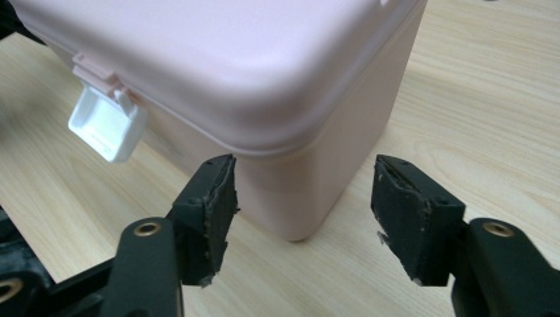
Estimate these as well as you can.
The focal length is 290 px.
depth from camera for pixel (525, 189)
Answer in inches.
8.2 in
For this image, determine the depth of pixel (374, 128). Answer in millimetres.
213 mm
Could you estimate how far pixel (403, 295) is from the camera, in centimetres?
18.1 cm
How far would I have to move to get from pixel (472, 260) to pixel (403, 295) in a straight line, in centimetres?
14.0 cm
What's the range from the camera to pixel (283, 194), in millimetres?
151 mm
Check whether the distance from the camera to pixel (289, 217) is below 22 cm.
yes
